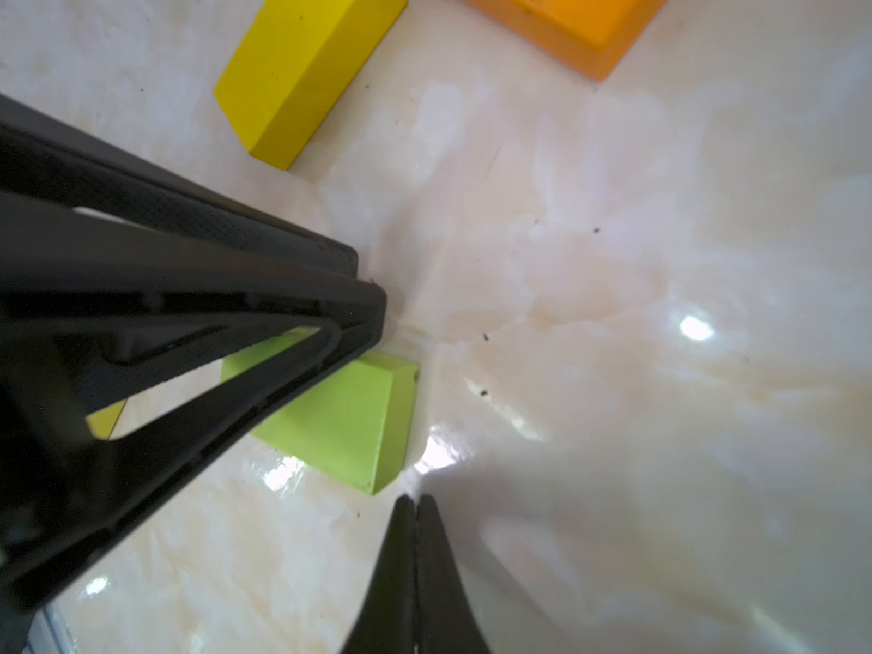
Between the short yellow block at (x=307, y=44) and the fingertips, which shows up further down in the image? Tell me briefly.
The fingertips are further down in the image.
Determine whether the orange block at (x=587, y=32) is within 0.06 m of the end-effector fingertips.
no
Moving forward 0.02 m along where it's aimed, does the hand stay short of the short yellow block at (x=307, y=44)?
yes
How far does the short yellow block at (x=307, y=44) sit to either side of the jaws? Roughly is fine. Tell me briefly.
Roughly 0.03 m left for the short yellow block at (x=307, y=44).
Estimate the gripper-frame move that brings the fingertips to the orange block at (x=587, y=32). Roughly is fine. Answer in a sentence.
The TCP reaches the orange block at (x=587, y=32) after a tool-frame translation of 0.03 m right, 0.10 m up and 0.02 m forward.
